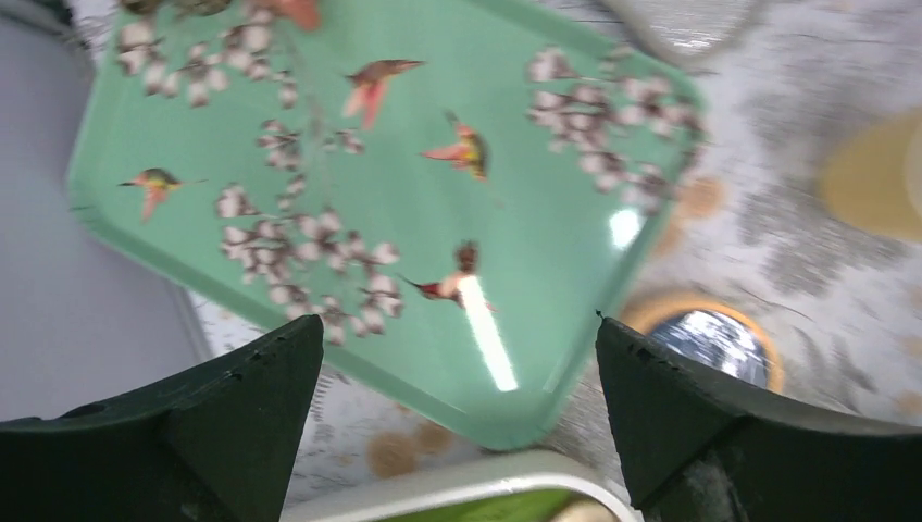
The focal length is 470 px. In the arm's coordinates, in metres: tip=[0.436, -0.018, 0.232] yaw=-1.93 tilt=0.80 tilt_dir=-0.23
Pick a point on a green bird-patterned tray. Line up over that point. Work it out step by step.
Green bird-patterned tray: at (435, 163)
Where the gripper would land: (498, 268)
Error right in the picture ≈ -0.048 m
Error up in the picture ≈ 0.080 m
Picture right, in the arm's axes = (cos(yaw), sin(yaw)) = (cos(-1.93), sin(-1.93)) = (-0.352, -0.936)
Picture up, in the arm's axes = (-sin(yaw), cos(yaw)) = (0.936, -0.352)
Move = error right · picture right + error up · picture up = -0.048 · (-0.352, -0.936) + 0.080 · (0.936, -0.352) = (0.092, 0.017) m
New position = tip + move = (0.436, -0.018) + (0.092, 0.017) = (0.528, -0.001) m
Length of the move = √(0.092² + 0.017²) = 0.094 m
Lined up before moving (within 0.02 m)? 0.094 ≥ 0.02, so no
